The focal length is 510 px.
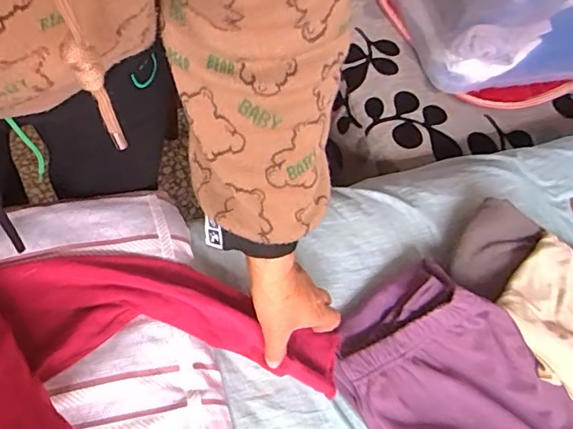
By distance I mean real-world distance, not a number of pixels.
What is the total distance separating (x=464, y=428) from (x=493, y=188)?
32.1 centimetres

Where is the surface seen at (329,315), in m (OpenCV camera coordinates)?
(0.042, 0.105, 0.543)

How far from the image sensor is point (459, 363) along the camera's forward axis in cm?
57.4

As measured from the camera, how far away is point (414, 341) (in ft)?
1.880

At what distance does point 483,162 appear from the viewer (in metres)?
0.760

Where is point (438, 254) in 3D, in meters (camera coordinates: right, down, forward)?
(0.183, 0.050, 0.655)

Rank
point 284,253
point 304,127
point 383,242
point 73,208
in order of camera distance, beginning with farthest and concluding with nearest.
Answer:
1. point 383,242
2. point 73,208
3. point 284,253
4. point 304,127

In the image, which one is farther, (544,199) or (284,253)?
(544,199)

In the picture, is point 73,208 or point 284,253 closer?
point 284,253

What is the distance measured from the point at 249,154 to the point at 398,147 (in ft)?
1.687

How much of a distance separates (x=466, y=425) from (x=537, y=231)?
24.6 centimetres

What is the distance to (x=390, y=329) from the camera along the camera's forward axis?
0.586m

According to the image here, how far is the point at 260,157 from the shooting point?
389 mm

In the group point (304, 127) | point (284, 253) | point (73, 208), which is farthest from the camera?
point (73, 208)

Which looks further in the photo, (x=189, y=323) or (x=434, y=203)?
(x=434, y=203)

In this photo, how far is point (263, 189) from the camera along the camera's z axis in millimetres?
407

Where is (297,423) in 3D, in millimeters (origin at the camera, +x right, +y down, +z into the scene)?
(10, 223, 551)

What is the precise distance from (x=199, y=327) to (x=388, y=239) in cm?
27.2

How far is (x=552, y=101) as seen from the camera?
902 millimetres

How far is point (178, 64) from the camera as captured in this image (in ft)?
1.162

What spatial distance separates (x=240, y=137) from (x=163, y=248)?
238 mm

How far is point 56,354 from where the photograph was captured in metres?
0.500

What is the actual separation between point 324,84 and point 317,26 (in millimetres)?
52
